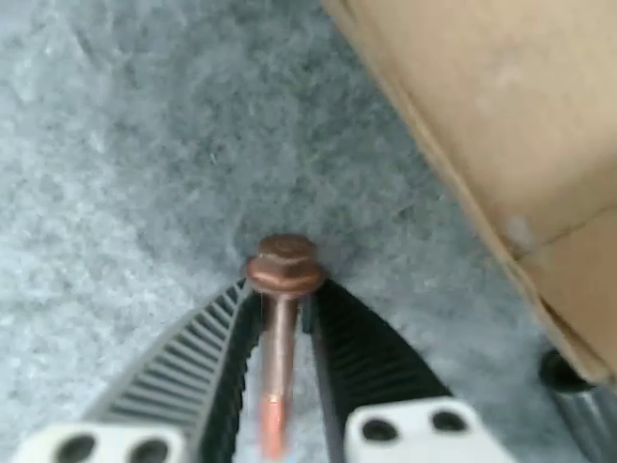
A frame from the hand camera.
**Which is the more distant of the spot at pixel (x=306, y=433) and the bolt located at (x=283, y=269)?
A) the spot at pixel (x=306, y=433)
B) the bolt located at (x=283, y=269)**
A)

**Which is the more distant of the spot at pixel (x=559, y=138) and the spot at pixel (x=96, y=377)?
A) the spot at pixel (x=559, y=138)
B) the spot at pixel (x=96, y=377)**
B)

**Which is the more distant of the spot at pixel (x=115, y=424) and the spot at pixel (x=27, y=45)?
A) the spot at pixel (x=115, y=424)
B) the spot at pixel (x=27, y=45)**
B)

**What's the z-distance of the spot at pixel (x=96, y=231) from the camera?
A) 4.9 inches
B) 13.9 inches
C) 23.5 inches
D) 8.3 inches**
A)

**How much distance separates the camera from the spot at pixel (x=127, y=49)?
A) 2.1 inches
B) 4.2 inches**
B)

